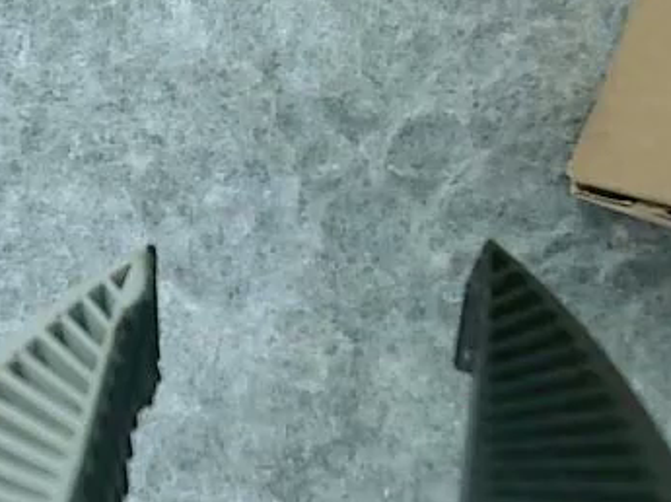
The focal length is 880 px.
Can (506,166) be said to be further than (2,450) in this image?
Yes

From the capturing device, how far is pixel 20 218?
0.554ft

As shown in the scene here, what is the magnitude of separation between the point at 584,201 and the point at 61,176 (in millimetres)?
106

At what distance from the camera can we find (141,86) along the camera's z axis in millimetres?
167

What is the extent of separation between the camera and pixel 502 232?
7.22 inches

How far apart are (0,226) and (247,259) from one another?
50 millimetres

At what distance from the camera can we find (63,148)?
0.167 metres

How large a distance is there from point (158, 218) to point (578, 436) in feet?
0.329

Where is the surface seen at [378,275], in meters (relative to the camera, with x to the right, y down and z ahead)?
(0.009, 0.005, 0.181)

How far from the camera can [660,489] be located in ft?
0.297

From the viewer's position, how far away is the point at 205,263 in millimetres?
176

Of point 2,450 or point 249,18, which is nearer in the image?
point 2,450

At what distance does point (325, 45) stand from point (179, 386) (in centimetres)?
7.5

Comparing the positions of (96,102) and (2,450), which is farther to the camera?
(96,102)

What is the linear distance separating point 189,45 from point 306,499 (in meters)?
0.097

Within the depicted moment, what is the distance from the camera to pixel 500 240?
18.4cm

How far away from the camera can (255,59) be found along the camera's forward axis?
0.169m

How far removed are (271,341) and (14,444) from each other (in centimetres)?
9.1

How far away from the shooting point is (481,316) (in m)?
0.120

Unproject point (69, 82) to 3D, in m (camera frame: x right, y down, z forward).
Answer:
(-0.052, -0.033, 0.165)

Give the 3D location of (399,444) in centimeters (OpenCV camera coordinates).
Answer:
(1.3, 4.0, 19.0)
